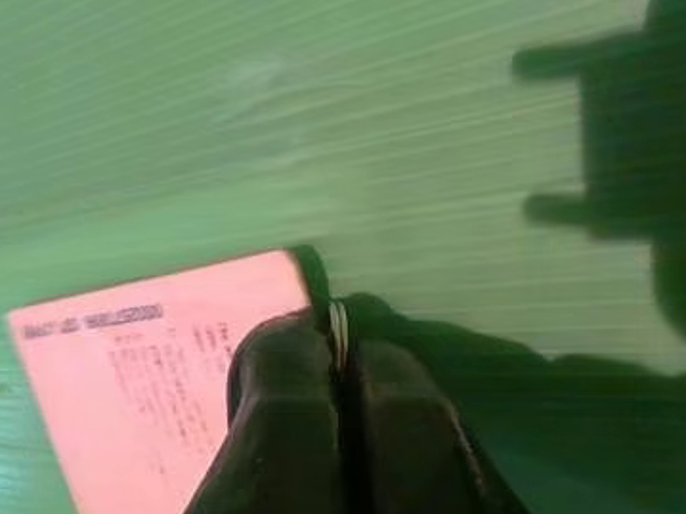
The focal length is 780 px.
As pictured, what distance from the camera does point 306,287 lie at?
4.47 inches

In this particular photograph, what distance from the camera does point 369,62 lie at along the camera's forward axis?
0.102m

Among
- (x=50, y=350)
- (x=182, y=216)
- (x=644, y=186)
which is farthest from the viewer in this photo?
(x=50, y=350)

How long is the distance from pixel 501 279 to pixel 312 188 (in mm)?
29

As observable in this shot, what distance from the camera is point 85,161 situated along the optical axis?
13.7 centimetres

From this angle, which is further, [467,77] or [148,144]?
[148,144]

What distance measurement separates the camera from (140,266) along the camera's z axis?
0.442ft

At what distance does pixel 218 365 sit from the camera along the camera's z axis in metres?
0.124

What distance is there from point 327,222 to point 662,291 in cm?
4.4

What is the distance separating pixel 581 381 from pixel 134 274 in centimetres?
7.7

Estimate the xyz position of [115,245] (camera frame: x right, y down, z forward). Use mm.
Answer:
(-41, -2, 138)

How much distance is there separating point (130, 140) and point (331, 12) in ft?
0.147

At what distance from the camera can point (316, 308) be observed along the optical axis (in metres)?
0.114

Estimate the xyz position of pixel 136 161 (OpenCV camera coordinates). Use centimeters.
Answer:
(-3.5, -1.6, 12.9)

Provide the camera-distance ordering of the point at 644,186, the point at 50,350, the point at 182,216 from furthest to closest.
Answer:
the point at 50,350 > the point at 182,216 > the point at 644,186

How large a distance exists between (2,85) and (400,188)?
0.088 meters

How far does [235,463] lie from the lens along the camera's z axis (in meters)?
0.070

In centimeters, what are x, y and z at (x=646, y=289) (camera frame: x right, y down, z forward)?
(3.4, 0.4, 9.0)

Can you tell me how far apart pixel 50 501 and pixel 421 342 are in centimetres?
11.0

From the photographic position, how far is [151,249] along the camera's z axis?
0.132 metres

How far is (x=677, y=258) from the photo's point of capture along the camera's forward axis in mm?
88

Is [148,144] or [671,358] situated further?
[148,144]

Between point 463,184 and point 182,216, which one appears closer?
point 463,184
